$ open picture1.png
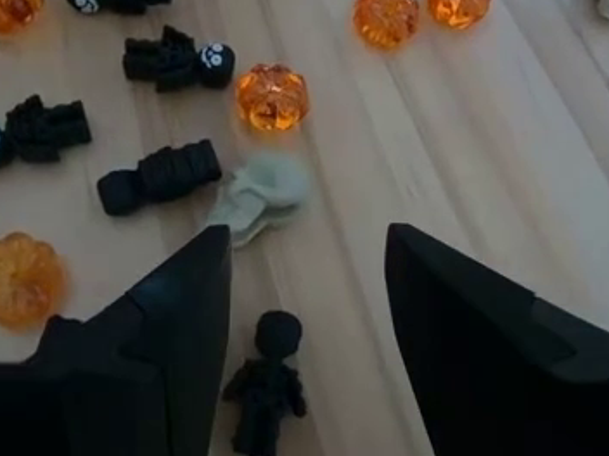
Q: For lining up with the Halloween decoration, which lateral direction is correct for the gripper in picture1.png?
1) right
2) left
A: 2
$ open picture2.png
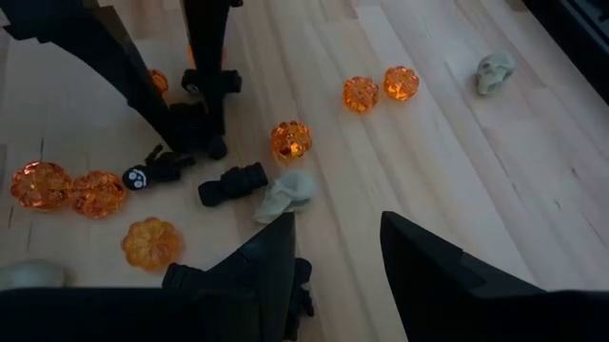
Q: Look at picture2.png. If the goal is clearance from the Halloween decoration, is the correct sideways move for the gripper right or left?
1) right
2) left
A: 1
